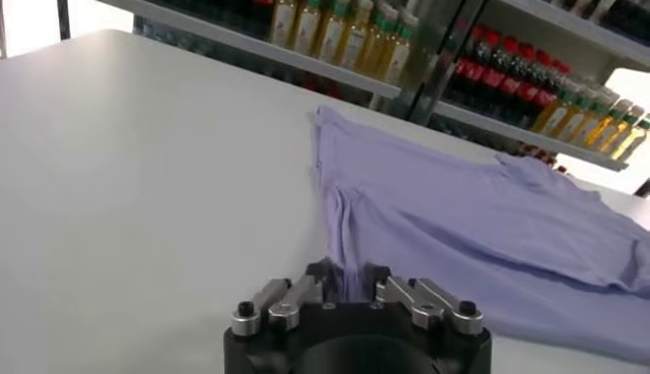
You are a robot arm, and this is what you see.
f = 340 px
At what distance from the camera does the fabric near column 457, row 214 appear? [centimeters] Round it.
36 centimeters.
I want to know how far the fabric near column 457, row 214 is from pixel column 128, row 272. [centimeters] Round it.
31 centimeters.
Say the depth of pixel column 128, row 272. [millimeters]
184 millimeters.
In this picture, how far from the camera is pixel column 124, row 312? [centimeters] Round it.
17 centimeters.
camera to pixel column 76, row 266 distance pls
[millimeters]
177 millimeters.
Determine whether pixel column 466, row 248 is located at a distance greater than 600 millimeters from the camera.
No.
